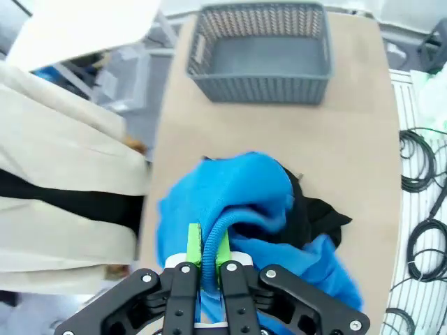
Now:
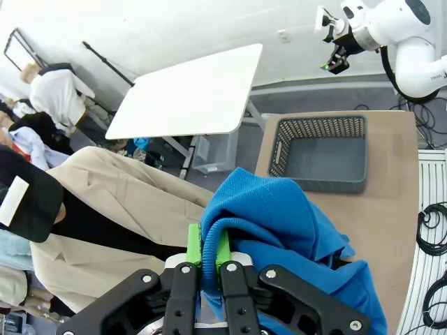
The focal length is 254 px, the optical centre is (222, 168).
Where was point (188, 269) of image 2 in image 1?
on the gripper
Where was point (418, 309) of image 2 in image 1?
[401, 259]
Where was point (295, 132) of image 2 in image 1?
[222, 28]
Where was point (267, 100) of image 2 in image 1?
hidden
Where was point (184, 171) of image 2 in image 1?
hidden
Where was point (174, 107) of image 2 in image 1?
[72, 28]
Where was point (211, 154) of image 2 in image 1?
[118, 92]
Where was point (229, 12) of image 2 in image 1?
out of view
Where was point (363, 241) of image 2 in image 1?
[331, 168]
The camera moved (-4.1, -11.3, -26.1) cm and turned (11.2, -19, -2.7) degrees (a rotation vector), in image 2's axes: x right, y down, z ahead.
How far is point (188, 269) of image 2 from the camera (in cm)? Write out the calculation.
Same point in image 1: it moves with the camera, so can't triangulate
Depth by eye ~ 10.7 cm
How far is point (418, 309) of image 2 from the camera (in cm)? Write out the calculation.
Same point in image 1: (401, 259)
Lens distortion: too large to triangulate
Depth by eye ~ 55.6 cm
